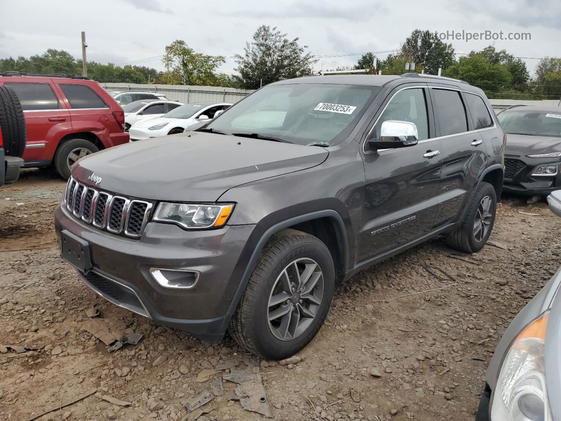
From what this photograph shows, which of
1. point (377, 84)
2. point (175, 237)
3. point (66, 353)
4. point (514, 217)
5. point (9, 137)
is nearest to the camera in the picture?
point (175, 237)

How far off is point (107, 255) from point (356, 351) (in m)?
1.69

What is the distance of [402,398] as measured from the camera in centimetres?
253

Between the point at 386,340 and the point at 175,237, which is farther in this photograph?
the point at 386,340

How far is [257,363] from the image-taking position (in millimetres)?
2748

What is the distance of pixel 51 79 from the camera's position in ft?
24.8

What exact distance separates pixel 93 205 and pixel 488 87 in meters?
59.7

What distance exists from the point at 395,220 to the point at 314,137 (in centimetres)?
88

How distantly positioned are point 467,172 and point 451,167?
0.35m

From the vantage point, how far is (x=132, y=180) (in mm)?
2441

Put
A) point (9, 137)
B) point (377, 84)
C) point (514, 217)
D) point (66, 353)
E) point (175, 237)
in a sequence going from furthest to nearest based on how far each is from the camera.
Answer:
1. point (514, 217)
2. point (9, 137)
3. point (377, 84)
4. point (66, 353)
5. point (175, 237)

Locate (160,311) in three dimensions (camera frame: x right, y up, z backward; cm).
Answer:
(-63, -53, -233)

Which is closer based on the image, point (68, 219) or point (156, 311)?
point (156, 311)

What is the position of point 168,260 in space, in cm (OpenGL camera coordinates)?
(-56, -25, -221)

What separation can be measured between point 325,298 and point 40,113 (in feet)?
21.0

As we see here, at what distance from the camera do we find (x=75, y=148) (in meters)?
7.51

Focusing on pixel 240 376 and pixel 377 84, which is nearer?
pixel 240 376

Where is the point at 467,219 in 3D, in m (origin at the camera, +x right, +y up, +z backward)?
(1.87, -0.09, -4.44)

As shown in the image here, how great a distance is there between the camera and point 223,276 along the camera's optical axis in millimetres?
2264

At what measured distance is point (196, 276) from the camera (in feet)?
7.36

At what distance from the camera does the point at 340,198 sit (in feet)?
9.21

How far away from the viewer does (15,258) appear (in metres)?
4.08

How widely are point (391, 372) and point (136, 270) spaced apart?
166 centimetres
